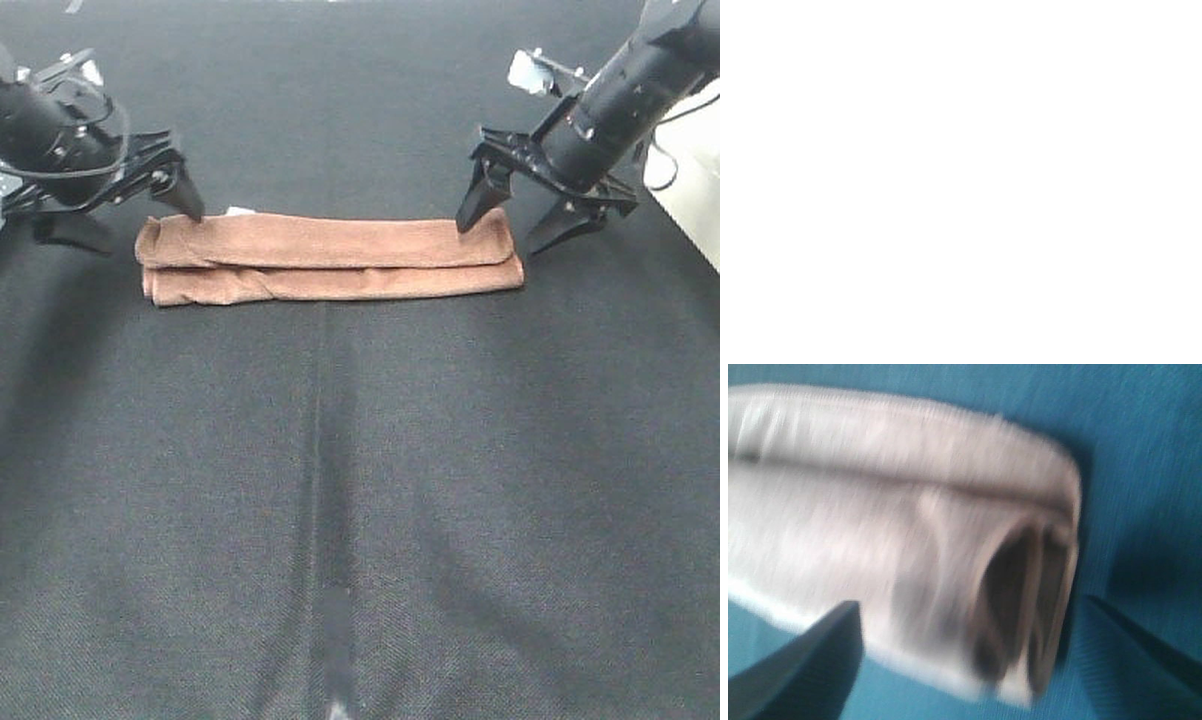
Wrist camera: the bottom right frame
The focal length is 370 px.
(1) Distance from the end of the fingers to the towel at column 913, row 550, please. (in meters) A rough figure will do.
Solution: 0.03 m
